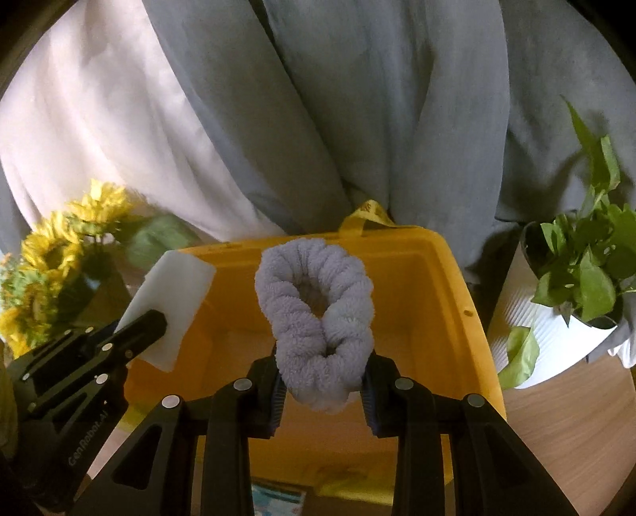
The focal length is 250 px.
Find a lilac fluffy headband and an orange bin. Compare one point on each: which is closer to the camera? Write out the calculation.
Lilac fluffy headband: pixel (314, 318), depth ≈ 9.8 cm
Orange bin: pixel (437, 318), depth ≈ 16.7 cm
Depths: 9.8 < 16.7
Answer: lilac fluffy headband
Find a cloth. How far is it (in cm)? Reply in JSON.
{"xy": [175, 302], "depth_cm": 14.1}
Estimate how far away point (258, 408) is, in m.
0.069
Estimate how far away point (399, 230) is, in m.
0.205
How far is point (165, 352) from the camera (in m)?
0.126
